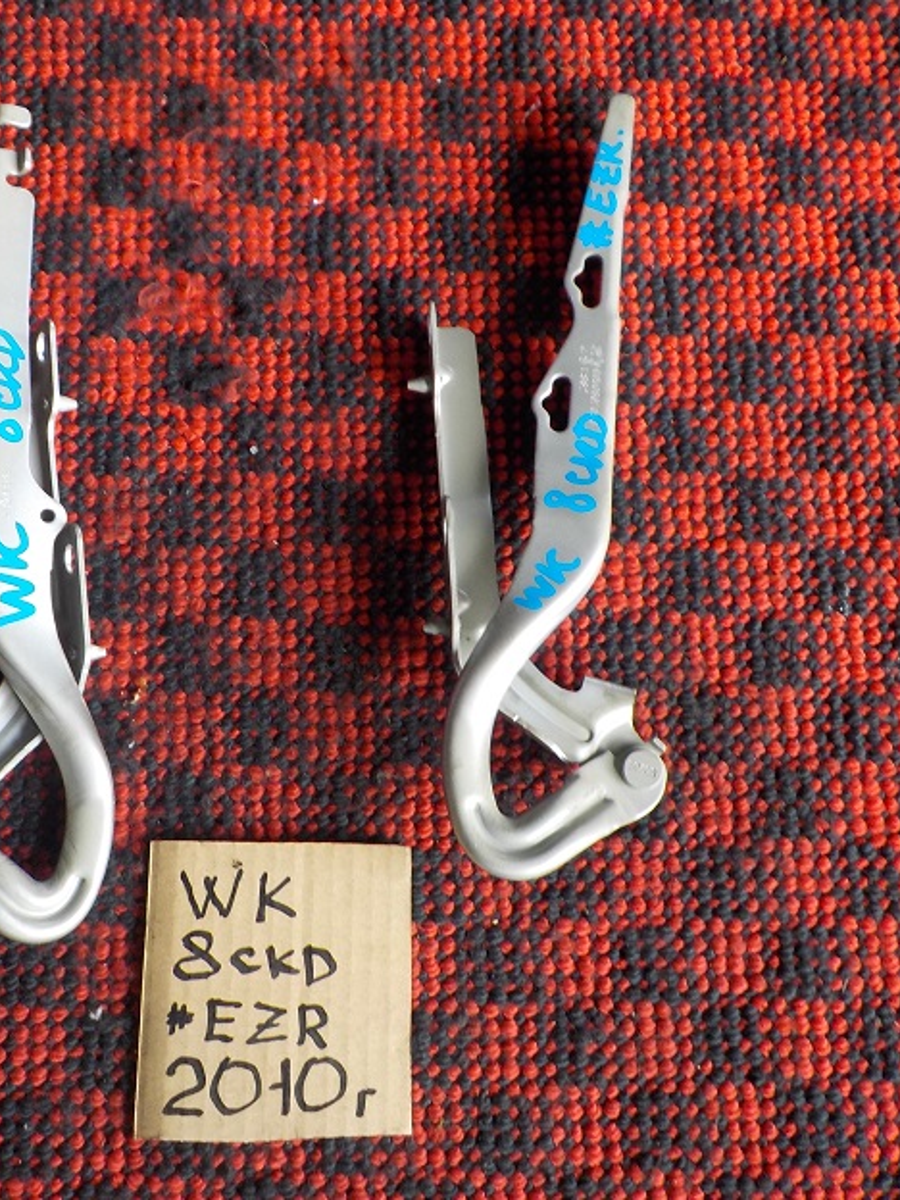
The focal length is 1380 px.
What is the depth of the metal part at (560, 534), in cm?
58.0
